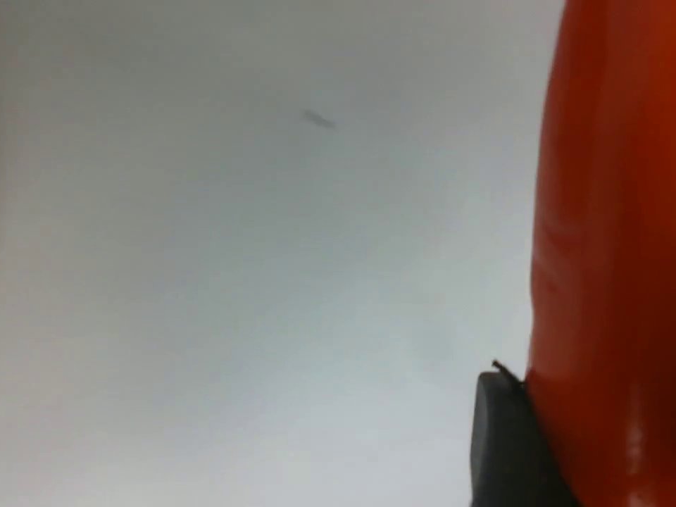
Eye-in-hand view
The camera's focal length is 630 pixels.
I'm checking: the surface at (107, 303) further than 0.1 m from the camera?
Yes.
Order the surface at (191, 484) and the surface at (357, 73) by distance to the camera: which is closest?
The surface at (357, 73) is the nearer one.
nearer the camera? the surface at (189, 440) or the surface at (329, 158)
That would be the surface at (329, 158).
What's the spatial distance between the surface at (357, 73) and the surface at (191, 484)?
They're about 0.15 m apart.
How far does the camera sit from the surface at (476, 278)?
The camera is 0.20 m from the surface at (476, 278).
Depth of the surface at (232, 434) from the viewer?
About 0.22 m.
Find the real distance, not the image one, between the surface at (107, 303) and the surface at (329, 158).
~0.08 m
Estimate the true distance between the surface at (232, 434) and the surface at (476, 278).
My estimate is 0.10 m.
